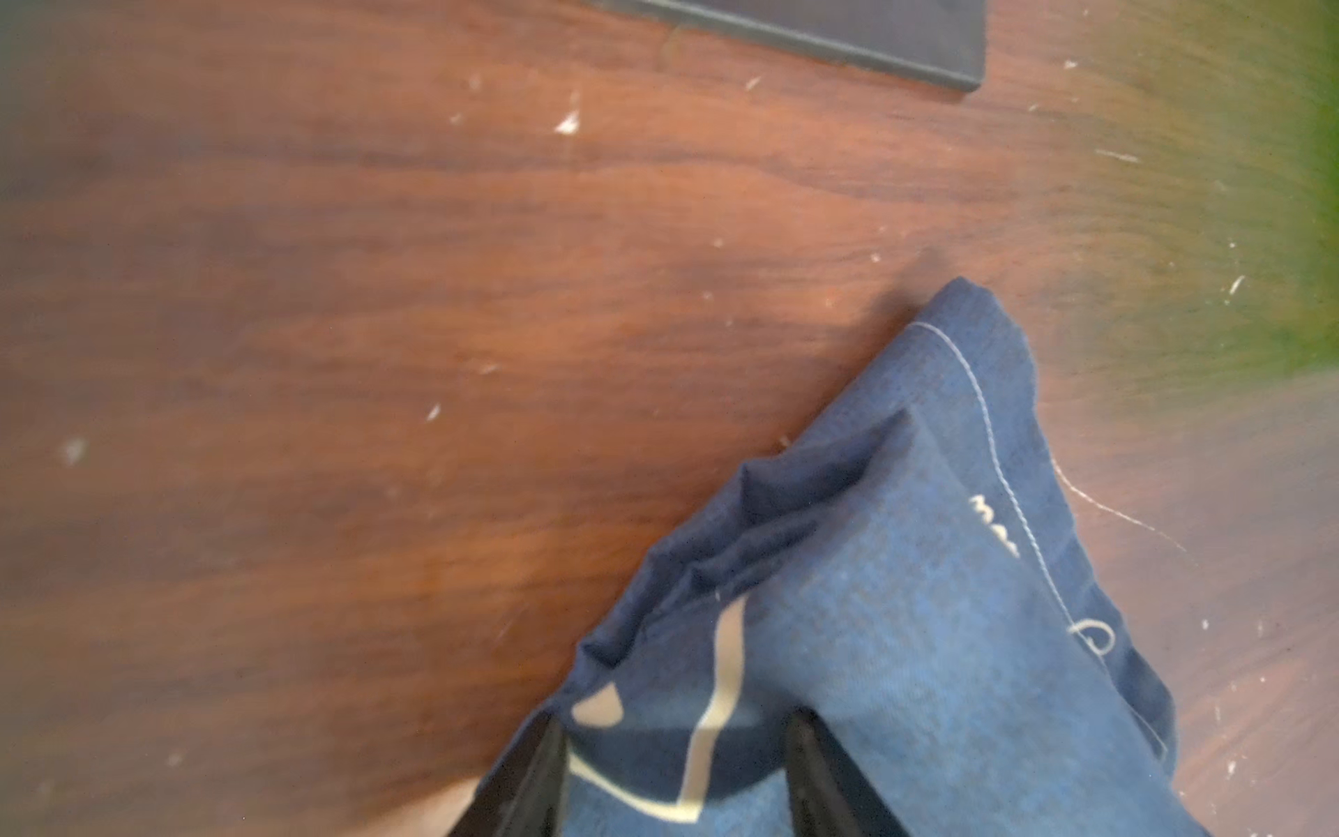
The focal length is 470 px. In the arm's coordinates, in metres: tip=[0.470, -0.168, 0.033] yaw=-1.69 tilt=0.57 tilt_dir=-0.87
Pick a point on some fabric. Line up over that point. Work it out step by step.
Fabric: at (764, 632)
Where the gripper would land: (669, 700)
Offset right in the image ≈ 0.008 m
Offset up in the image ≈ 0.020 m
Image right, in the arm's axes = (cos(yaw), sin(yaw)) = (cos(-1.69), sin(-1.69)) = (-0.119, -0.993)
Image up, in the arm's axes = (-sin(yaw), cos(yaw)) = (0.993, -0.119)
Move = offset right × image right + offset up × image up = 0.008 × (-0.119, -0.993) + 0.020 × (0.993, -0.119) = (0.019, -0.010) m
Target = tip + move = (0.470, -0.168) + (0.019, -0.010) = (0.489, -0.178) m
Length of the move = √(0.019² + (-0.010)²) = 0.021 m
Lined up to begin with (within 0.02 m)? 0.021 ≥ 0.02, so no
